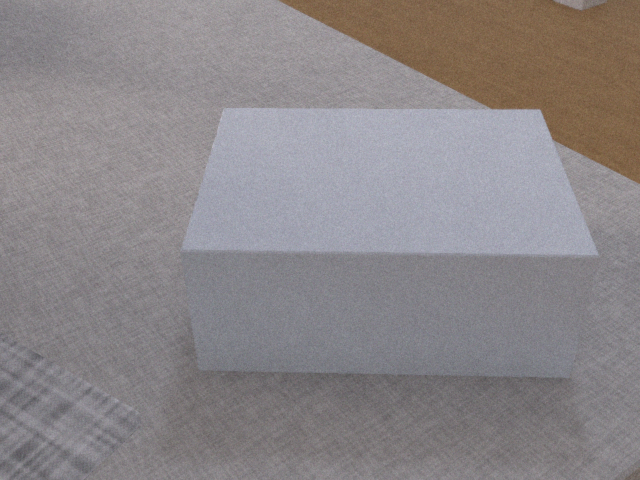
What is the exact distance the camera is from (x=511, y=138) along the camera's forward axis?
41.1cm

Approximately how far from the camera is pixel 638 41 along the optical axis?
284.6 centimetres

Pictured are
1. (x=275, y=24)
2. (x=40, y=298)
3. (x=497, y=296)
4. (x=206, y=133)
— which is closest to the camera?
(x=497, y=296)

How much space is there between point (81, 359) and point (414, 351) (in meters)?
0.168

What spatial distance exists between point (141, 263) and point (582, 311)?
0.248 metres

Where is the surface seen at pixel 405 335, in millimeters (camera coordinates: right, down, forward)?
(40, 45, 362)

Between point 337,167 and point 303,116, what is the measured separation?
58 millimetres

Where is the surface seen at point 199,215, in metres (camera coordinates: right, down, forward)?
(-0.056, -0.011, 0.358)

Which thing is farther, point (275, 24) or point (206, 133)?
point (275, 24)

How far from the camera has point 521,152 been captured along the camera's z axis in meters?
0.400

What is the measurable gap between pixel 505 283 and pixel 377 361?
0.245 ft

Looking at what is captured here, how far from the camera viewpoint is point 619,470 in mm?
333

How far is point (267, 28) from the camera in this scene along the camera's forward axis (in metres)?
0.741

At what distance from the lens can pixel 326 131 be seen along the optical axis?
1.380 ft

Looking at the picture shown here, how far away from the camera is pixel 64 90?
63.9cm

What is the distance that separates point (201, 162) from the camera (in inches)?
21.40

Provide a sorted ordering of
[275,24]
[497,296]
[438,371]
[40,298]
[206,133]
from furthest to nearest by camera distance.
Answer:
[275,24]
[206,133]
[40,298]
[438,371]
[497,296]

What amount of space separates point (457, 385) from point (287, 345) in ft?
0.278

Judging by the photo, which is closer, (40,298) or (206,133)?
(40,298)

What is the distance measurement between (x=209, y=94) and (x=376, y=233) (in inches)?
12.92

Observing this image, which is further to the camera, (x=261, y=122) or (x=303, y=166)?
(x=261, y=122)

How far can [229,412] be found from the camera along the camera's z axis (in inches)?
14.24

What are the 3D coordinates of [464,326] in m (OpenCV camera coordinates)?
(0.067, 0.040, 0.357)
